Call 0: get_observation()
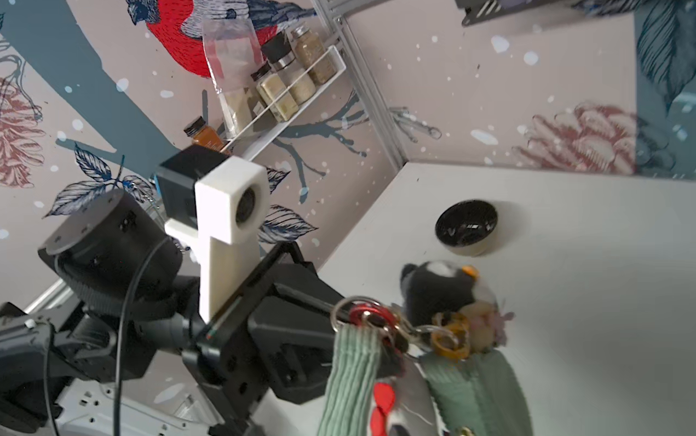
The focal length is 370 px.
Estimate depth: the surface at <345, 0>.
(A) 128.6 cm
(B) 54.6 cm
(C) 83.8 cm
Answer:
(C)
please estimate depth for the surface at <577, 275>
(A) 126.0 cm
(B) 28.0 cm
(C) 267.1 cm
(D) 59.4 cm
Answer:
(D)
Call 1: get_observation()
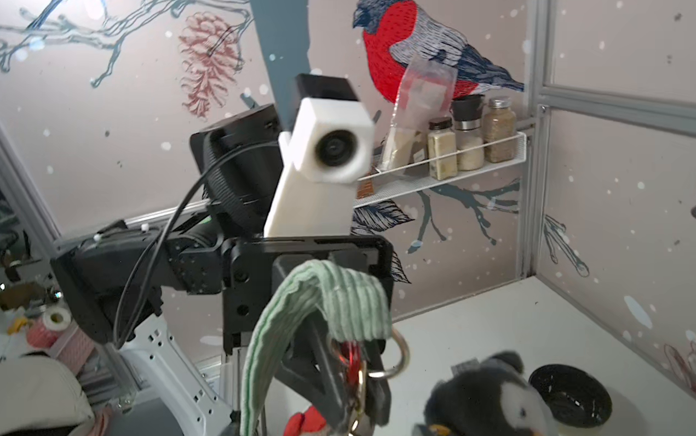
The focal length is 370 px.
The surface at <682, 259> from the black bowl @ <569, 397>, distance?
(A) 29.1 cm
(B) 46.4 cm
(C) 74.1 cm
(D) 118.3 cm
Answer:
(A)
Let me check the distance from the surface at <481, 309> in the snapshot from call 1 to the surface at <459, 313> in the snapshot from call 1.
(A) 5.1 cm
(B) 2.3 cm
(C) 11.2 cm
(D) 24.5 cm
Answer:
(A)
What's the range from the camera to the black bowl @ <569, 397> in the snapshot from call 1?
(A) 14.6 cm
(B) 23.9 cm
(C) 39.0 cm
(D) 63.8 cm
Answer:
(D)
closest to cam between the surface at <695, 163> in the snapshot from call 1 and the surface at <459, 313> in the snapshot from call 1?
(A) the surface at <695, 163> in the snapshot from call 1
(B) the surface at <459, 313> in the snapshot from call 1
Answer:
(A)
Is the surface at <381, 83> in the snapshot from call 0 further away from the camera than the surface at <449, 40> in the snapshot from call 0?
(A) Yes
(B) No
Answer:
(A)
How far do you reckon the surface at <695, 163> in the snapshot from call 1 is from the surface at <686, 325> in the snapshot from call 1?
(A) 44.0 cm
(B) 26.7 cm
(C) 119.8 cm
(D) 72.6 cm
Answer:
(B)
